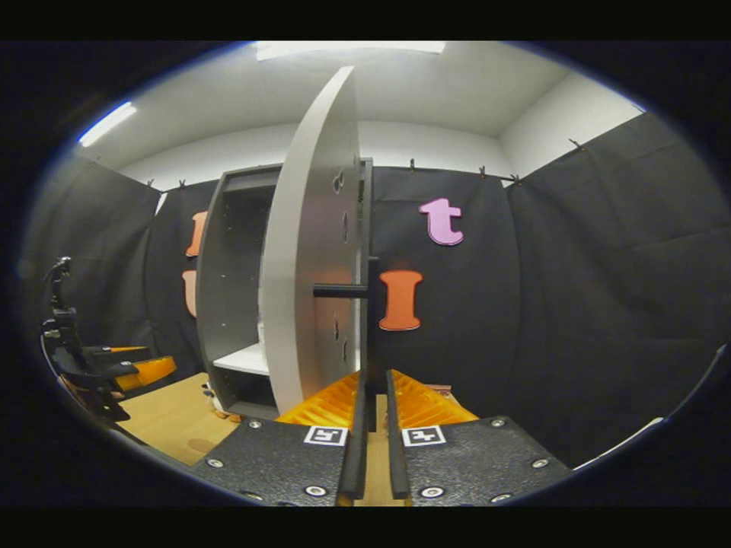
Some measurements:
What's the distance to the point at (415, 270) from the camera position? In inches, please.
40.7 in

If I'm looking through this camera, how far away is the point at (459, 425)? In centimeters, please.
6.1 cm

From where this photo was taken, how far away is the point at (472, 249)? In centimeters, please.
102.3 cm

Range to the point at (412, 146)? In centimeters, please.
183.3 cm

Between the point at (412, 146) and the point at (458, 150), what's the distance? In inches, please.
16.5 in

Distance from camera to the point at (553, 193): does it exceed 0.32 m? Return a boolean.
true

